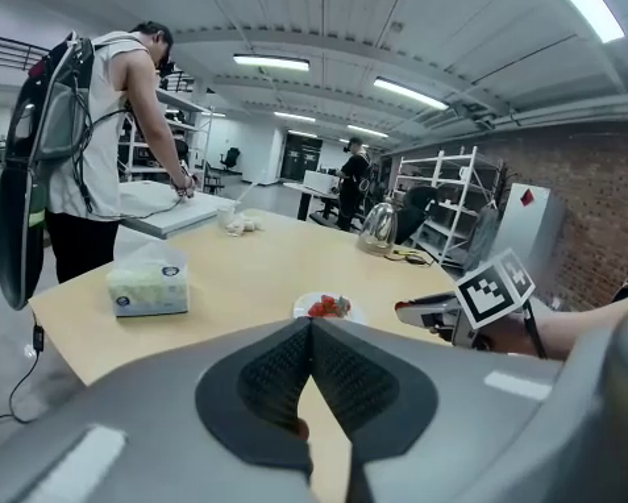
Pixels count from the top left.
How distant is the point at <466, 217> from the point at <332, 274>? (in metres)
3.55m

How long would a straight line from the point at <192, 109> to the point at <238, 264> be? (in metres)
4.20m

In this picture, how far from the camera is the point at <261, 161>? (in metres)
4.61m

